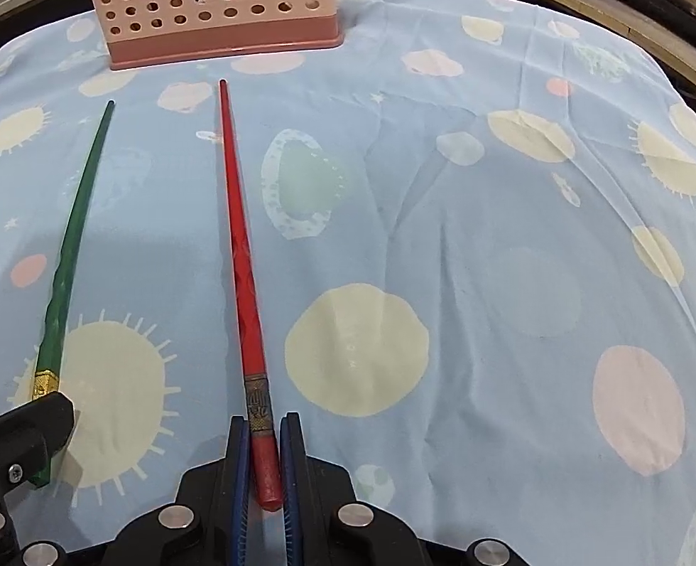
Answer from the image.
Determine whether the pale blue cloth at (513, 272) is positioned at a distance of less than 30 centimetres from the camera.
yes
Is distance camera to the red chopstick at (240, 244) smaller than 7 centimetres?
no
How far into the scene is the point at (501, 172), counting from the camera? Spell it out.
twenty centimetres
